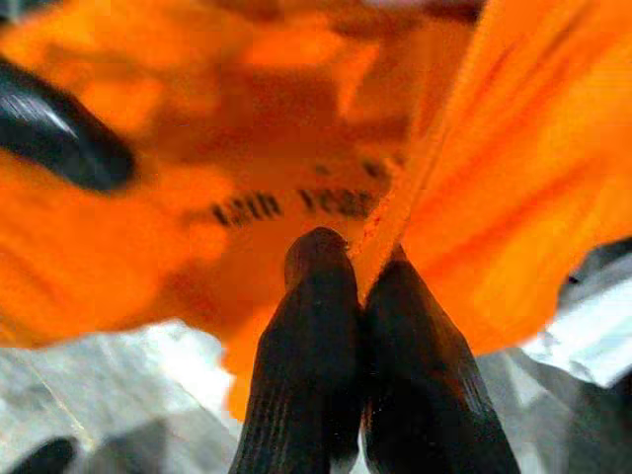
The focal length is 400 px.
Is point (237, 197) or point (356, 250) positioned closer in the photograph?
point (356, 250)

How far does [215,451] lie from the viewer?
71.5 centimetres

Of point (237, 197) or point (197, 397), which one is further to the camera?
point (197, 397)

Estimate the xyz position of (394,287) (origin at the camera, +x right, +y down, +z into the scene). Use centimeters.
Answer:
(1.4, 1.0, 6.9)

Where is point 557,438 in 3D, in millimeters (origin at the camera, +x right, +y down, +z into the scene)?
(554, 475, 914)

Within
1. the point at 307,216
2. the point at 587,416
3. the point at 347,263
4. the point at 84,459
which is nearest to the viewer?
the point at 347,263

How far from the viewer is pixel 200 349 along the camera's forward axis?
2.651ft

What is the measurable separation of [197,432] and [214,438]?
0.035 m

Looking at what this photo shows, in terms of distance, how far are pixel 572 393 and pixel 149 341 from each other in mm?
999

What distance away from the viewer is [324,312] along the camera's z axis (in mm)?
63

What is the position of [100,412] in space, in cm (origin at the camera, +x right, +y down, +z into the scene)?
(-38.3, 32.1, 70.9)

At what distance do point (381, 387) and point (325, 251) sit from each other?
1.05 inches

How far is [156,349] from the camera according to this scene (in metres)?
0.789

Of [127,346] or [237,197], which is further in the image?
[127,346]

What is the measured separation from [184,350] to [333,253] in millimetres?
805

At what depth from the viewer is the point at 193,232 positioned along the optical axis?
0.256 meters

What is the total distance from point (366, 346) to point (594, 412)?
120.8cm

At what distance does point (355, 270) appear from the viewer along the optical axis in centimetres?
7.5

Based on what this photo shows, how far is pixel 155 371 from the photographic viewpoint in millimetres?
764

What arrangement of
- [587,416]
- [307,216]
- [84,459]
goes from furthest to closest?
[587,416] → [84,459] → [307,216]

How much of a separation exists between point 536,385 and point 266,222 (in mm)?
996

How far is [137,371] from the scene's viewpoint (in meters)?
0.757

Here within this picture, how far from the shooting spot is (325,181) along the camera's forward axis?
220mm
